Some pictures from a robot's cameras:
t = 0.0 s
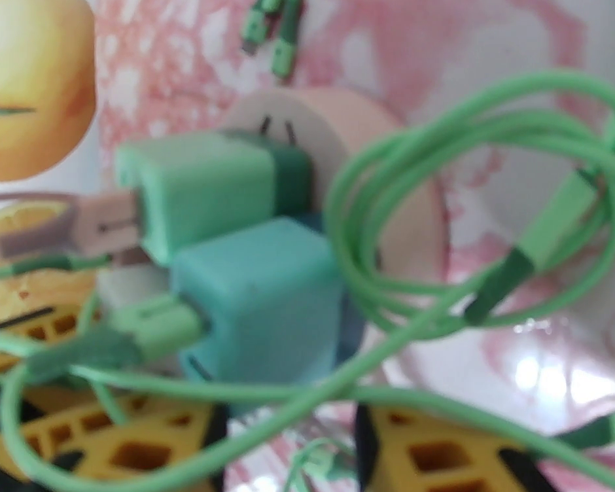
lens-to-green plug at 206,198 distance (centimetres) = 10.4
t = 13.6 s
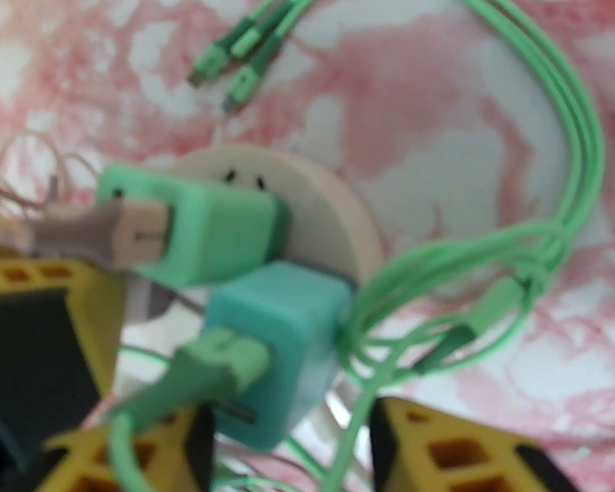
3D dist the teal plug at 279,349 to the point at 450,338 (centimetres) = 5.4
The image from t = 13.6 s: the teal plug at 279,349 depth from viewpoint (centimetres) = 9.3
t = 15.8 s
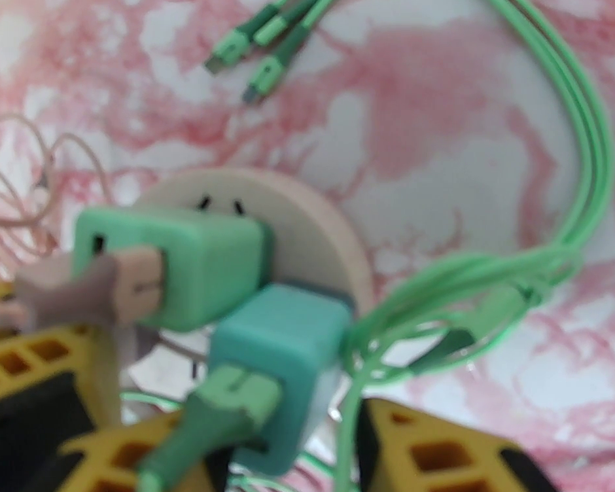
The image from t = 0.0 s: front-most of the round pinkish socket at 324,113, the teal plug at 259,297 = teal plug
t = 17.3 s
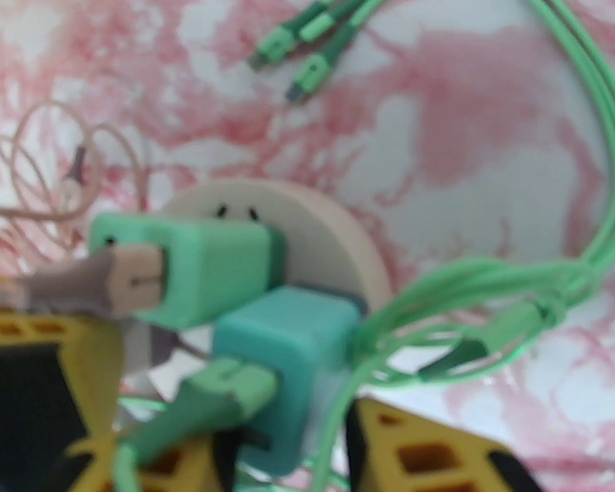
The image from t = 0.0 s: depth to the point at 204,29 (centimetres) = 21.1
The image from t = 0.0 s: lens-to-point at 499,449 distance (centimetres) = 6.4
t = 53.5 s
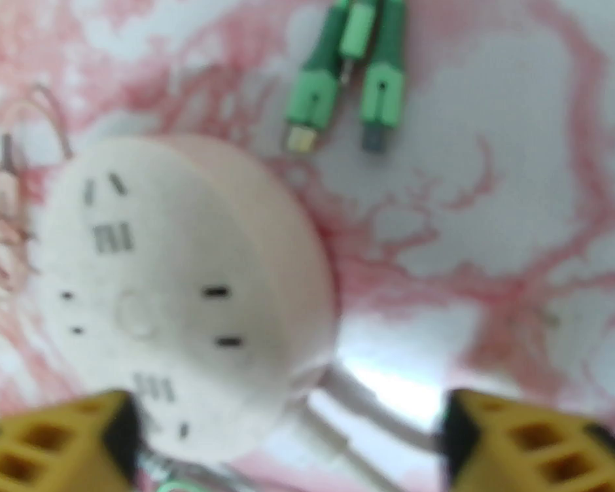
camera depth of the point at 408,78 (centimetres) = 9.9
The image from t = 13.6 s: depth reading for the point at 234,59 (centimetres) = 17.2
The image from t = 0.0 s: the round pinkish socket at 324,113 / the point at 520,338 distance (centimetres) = 8.6
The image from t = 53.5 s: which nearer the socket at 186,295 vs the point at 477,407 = point at 477,407
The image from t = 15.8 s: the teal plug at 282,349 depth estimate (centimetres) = 9.2
